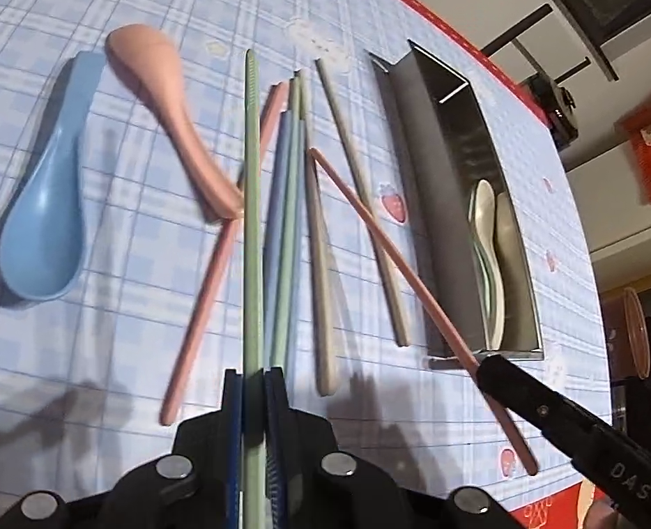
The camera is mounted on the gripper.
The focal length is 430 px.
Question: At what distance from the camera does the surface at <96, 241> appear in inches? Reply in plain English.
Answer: Estimated at 6.8 in.

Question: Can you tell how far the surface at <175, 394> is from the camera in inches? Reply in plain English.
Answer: The depth is 6.9 in.

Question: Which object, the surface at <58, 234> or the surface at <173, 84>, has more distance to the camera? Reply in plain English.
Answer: The surface at <173, 84> is farther.

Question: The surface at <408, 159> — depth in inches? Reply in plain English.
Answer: That's 13.9 in.

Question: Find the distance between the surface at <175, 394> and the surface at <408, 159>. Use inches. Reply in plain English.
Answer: Somewhere around 10.5 in.

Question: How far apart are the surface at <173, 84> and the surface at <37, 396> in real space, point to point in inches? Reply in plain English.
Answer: About 6.9 in, straight-line.

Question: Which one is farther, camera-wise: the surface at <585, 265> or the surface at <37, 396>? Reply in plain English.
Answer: The surface at <585, 265> is farther.

